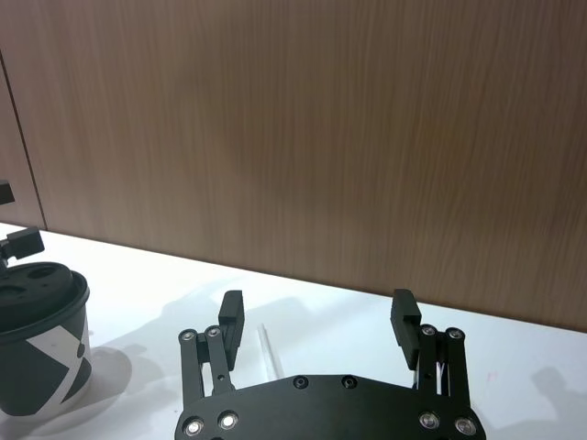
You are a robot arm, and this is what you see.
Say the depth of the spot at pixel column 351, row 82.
14.6 inches.

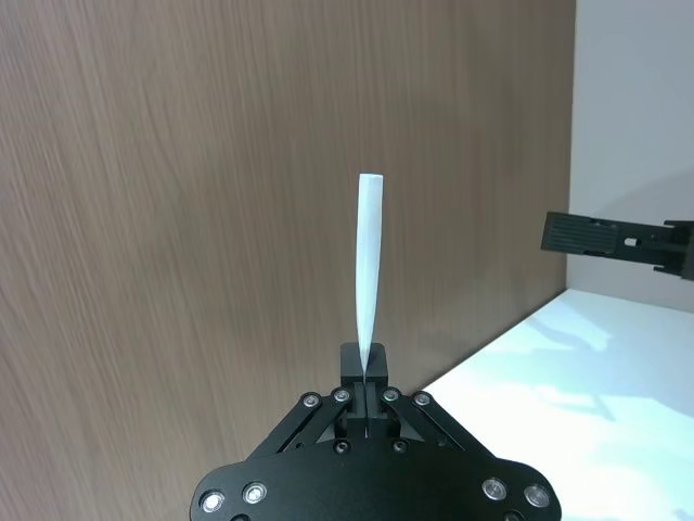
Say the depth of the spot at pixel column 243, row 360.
14.9 inches.

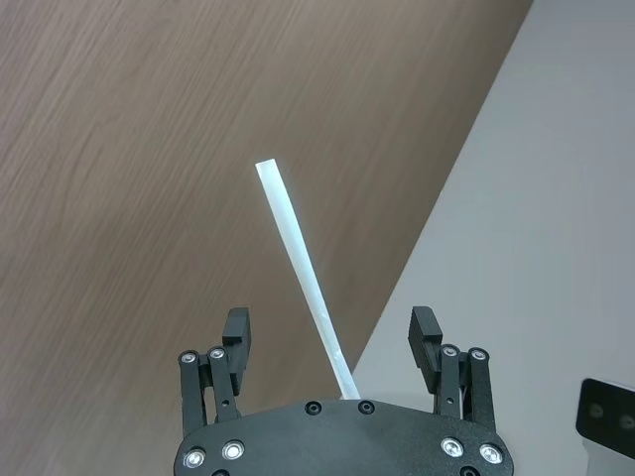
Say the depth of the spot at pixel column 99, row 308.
13.0 inches.

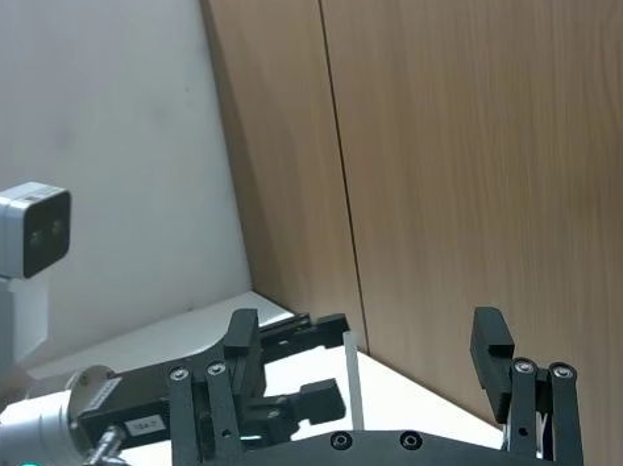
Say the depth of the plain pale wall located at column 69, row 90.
31.5 inches.

